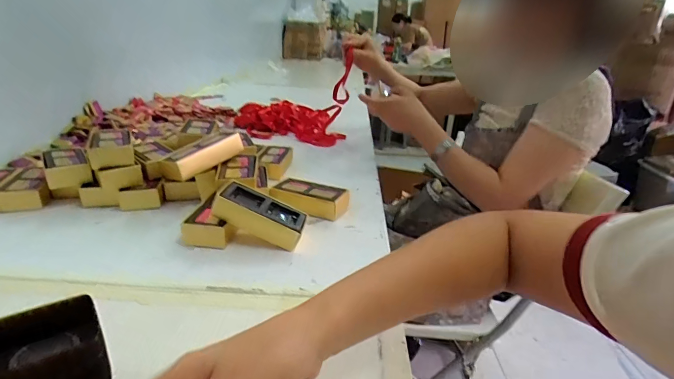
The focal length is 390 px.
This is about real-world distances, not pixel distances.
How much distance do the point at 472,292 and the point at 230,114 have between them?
100.5cm

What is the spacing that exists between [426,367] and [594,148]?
0.570 meters

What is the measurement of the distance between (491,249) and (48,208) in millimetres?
608

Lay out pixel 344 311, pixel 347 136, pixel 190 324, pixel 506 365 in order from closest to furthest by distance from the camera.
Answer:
pixel 344 311
pixel 190 324
pixel 347 136
pixel 506 365

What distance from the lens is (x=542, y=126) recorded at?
72.7 cm

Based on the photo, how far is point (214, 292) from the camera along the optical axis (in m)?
0.408

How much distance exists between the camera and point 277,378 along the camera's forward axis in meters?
0.207

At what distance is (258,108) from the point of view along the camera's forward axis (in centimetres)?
111.3

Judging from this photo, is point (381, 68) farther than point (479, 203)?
Yes

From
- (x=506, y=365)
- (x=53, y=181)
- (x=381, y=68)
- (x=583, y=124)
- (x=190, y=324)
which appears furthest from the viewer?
(x=506, y=365)

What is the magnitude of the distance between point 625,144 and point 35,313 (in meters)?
2.817

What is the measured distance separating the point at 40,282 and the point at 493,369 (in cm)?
124.6

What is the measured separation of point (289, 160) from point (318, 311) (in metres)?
0.607

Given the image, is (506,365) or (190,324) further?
(506,365)

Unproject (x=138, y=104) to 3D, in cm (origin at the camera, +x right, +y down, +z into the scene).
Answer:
(-56.6, -24.3, 109.9)

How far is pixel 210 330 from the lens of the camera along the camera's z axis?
372mm

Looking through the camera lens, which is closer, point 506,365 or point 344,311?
point 344,311

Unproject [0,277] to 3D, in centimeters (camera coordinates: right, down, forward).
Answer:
(-36.0, 9.4, 41.2)

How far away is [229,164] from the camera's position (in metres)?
0.598

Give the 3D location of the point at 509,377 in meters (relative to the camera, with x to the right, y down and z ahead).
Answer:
(0.537, 0.586, 1.202)

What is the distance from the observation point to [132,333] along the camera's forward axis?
14.20 inches

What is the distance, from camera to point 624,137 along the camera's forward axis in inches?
90.16

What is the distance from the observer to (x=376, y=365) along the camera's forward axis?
1.080ft
